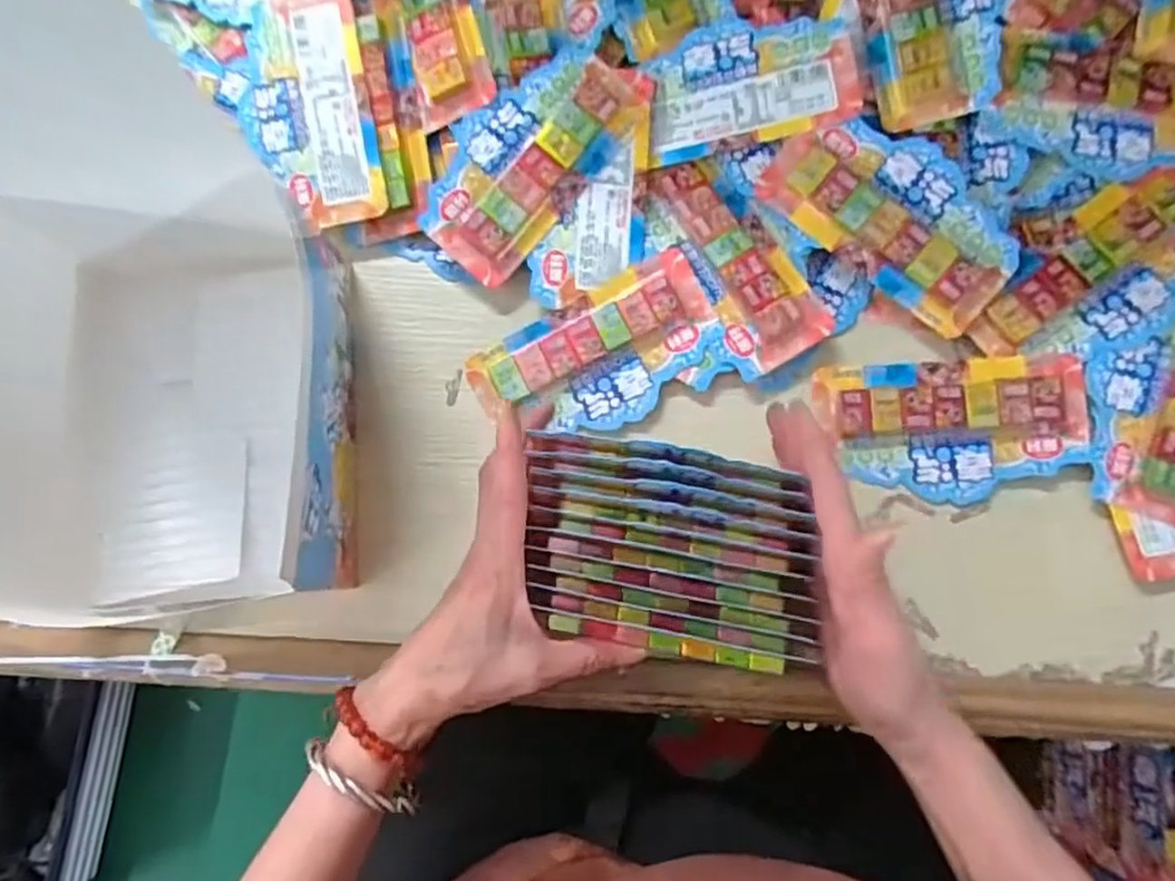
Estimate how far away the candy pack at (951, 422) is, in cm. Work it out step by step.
Edges: (815, 408), (1087, 392)
Actual size ≈ 15.3 cm
Size in the image = √((1087 - 815)² + (408 - 392)²) = 272 px
Focal length ≈ 710 px
Distance = focal length × actual size / size in the image = 710 × 15.3 / 272 = 39.9 cm
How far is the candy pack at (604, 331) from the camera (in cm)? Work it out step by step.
Edges: (473, 392), (697, 278)
Actual size ≈ 14.6 cm
Size in the image = √((697 - 473)² + (392 - 278)²) = 251 px
Distance = focal length × actual size / size in the image = 710 × 14.6 / 251 = 41.3 cm
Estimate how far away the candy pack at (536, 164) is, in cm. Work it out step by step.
Edges: (603, 60), (441, 250)
Actual size ≈ 14.7 cm
Size in the image = √((603 - 441)² + (250 - 60)²) = 250 px
Distance = focal length × actual size / size in the image = 710 × 14.7 / 250 = 41.7 cm
